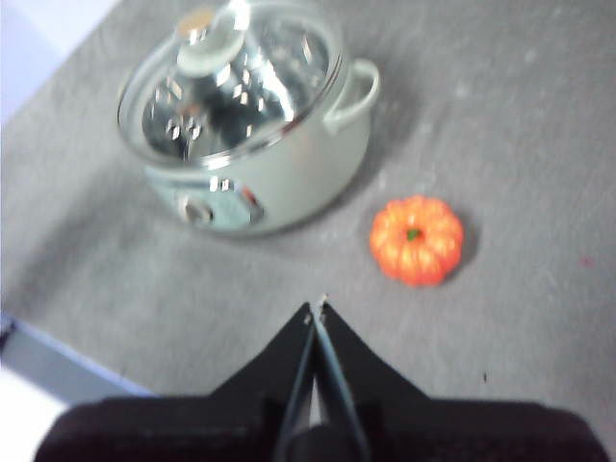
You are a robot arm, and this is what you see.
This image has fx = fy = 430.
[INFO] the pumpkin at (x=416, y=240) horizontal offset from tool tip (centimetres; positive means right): 8.7
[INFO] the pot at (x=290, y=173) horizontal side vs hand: left
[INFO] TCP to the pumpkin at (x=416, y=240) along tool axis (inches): 9.0
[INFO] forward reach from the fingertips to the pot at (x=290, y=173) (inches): 10.6
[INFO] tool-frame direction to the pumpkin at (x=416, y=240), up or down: down
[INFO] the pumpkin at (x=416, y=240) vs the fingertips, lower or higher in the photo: higher
